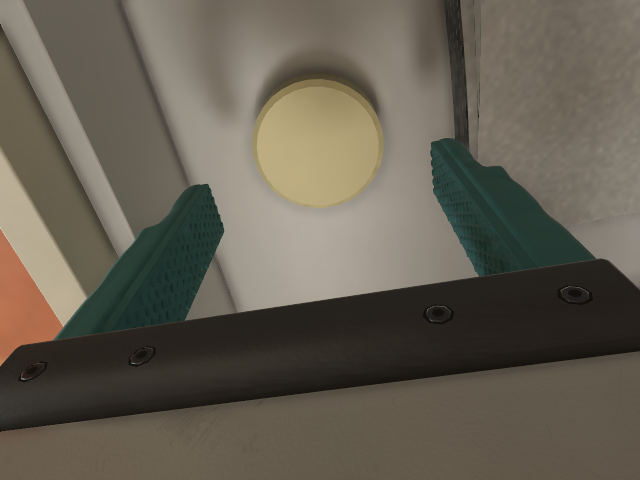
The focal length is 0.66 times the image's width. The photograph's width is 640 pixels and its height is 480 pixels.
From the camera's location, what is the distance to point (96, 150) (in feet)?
0.584

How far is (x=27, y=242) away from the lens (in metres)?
0.163

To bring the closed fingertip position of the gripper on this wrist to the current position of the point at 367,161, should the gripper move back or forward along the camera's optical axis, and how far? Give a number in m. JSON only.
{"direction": "forward", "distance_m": 0.044}

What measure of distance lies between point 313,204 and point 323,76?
0.221ft

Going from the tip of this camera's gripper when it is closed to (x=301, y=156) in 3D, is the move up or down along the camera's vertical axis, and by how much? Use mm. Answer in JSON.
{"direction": "up", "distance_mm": 22}

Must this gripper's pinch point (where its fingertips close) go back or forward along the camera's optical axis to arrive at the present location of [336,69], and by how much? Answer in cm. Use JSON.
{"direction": "forward", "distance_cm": 4.7}

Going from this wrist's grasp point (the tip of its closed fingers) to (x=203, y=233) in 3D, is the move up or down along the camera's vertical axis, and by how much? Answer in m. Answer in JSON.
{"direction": "down", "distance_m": 0.019}

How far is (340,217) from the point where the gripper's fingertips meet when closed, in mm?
93

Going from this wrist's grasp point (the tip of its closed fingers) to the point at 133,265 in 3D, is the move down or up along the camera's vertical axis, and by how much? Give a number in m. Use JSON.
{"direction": "down", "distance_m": 0.030}

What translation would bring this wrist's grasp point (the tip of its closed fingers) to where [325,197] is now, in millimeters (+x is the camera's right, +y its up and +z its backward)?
(2, 2, -54)

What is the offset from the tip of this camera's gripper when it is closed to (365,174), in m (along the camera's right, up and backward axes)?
(0.024, 0.013, -0.047)

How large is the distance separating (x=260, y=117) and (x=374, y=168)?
2.57 inches

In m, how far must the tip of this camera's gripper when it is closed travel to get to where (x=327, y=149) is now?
0.048

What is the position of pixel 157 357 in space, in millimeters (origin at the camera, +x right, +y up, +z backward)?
(-28, -20, -73)

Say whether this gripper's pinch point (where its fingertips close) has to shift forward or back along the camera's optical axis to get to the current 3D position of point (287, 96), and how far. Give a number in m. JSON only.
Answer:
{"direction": "forward", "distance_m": 0.028}

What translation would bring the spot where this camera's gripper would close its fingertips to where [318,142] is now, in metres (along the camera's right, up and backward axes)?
(-0.001, 0.029, -0.039)

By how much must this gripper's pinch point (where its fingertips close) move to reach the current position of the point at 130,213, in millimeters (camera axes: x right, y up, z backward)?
(-87, -10, -11)

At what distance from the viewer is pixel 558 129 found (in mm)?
212

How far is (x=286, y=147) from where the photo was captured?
22.5cm

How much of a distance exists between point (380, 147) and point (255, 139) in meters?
0.066
